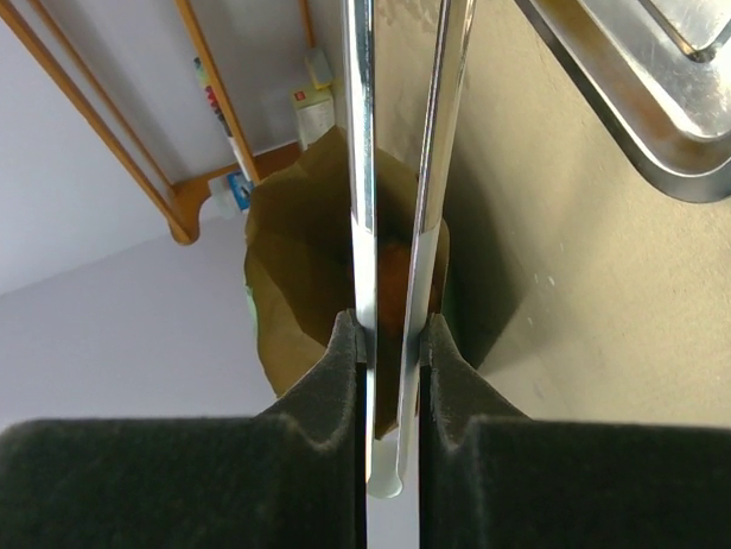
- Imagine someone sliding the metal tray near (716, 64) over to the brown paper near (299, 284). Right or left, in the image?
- left
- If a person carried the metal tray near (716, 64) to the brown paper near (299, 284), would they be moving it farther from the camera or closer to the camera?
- farther
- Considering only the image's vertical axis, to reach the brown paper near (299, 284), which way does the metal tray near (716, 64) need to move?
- down
